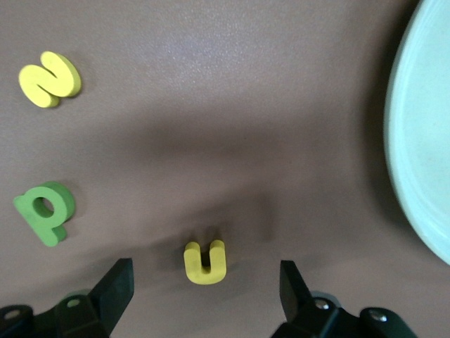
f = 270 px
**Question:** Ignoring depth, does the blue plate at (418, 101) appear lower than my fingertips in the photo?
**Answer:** No

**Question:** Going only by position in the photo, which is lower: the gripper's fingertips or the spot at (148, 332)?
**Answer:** The spot at (148, 332)

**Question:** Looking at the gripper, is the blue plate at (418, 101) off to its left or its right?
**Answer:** Right!

